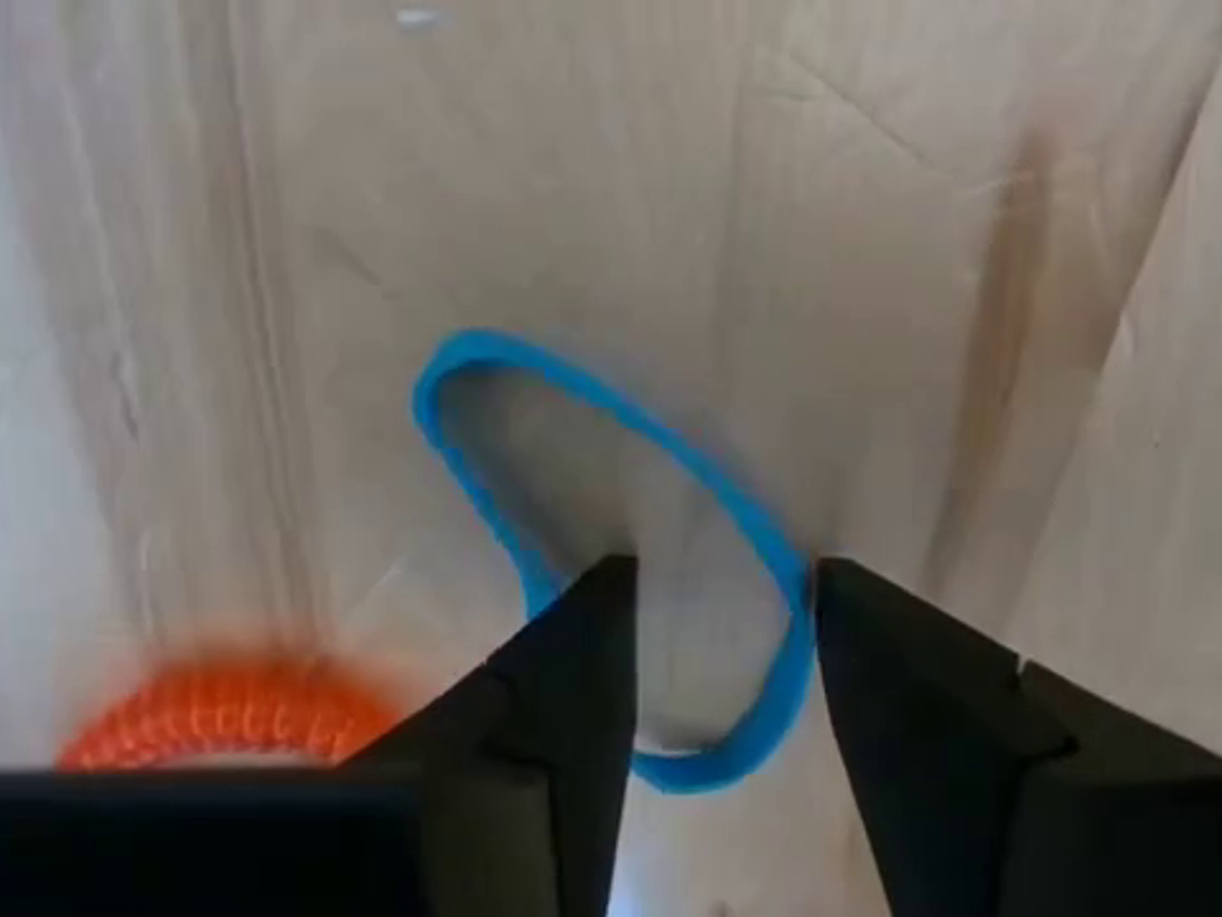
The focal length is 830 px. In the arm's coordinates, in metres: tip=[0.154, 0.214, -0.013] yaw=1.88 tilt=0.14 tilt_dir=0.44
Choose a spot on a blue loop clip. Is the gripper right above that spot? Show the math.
Blue loop clip: pixel (698, 773)
Spot straight below the gripper: (738, 590)
Offset right in the image ≈ -0.004 m
Offset up in the image ≈ -0.033 m
Image right, in the arm's axes = (cos(yaw), sin(yaw)) = (cos(1.88), sin(1.88)) = (-0.304, 0.953)
Image up, in the arm's axes = (-sin(yaw), cos(yaw)) = (-0.953, -0.304)
Move = offset right × image right + offset up × image up = -0.004 × (-0.304, 0.953) + (-0.033) × (-0.953, -0.304) = (0.033, 0.006) m
Target = tip + move = (0.154, 0.214) + (0.033, 0.006) = (0.187, 0.220) m
Length of the move = √(0.033² + 0.006²) = 0.034 m
Lined up (within 0.02 m)? 0.034 ≥ 0.02, so no
